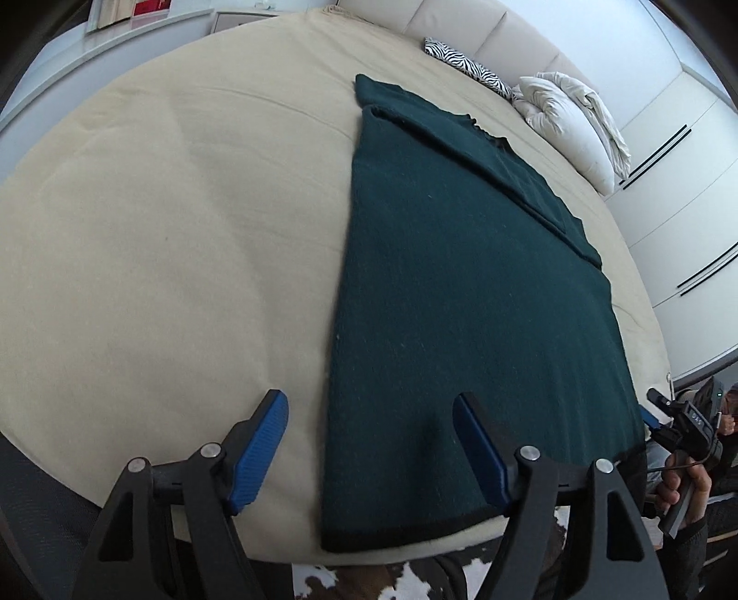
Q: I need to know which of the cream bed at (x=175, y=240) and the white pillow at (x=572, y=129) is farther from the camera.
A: The white pillow.
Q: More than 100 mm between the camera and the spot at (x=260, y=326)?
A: Yep.
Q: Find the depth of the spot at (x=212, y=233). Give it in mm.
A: 137 mm.
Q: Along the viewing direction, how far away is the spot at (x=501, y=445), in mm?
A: 76 mm.
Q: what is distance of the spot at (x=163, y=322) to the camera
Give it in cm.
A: 10.6 cm.
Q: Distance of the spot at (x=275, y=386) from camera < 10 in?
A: Yep.
